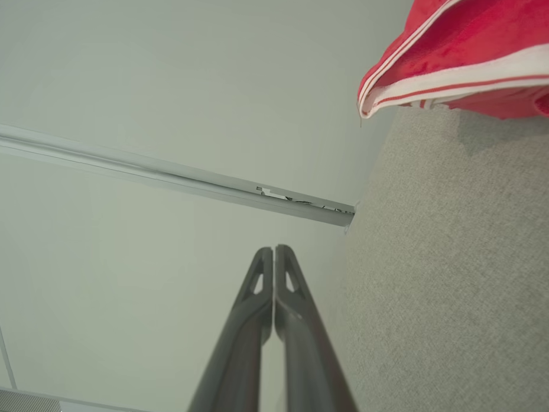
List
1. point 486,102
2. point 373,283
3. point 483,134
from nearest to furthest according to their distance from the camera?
1. point 486,102
2. point 483,134
3. point 373,283

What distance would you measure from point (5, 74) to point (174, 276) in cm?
61.3

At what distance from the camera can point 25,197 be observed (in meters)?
0.729

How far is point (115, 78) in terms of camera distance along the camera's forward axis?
25.12 inches

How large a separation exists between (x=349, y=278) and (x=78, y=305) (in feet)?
2.912

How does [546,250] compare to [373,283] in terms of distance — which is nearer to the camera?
[546,250]

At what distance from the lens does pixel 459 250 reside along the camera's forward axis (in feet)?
0.672

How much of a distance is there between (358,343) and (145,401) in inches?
43.45

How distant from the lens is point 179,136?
2.265 ft

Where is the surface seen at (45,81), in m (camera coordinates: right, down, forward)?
(-0.501, -0.271, 0.634)

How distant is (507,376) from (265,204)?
645 mm

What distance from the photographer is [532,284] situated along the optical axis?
0.491ft

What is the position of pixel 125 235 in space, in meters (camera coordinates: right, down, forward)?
(-0.408, 0.081, 0.783)

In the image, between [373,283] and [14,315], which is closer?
[373,283]

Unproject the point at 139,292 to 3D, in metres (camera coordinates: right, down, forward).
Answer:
(-0.411, 0.260, 0.856)

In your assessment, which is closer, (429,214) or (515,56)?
(515,56)

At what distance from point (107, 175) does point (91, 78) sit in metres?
0.218

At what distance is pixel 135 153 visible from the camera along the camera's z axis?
70.0 centimetres

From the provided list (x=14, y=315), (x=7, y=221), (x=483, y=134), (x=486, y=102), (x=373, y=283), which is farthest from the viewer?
(x=14, y=315)

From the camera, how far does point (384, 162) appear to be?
0.390 metres

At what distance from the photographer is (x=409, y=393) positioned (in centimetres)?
20.9

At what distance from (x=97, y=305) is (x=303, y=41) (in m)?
0.923

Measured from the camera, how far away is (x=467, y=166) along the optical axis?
0.728ft
